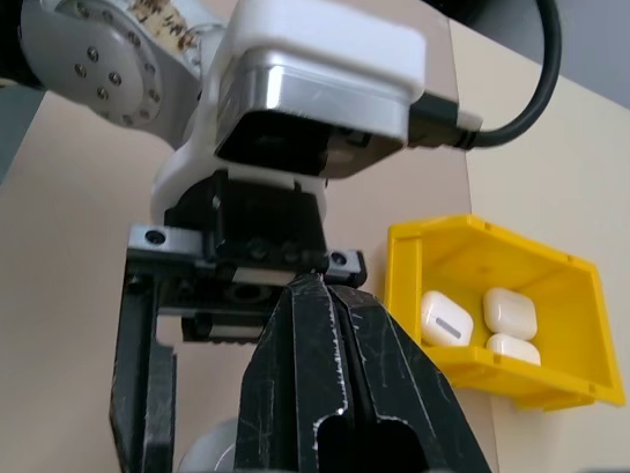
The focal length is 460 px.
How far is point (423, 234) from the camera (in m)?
0.353
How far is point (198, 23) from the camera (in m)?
0.186
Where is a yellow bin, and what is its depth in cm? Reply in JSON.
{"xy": [462, 256], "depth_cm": 37.0}
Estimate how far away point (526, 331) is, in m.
0.398
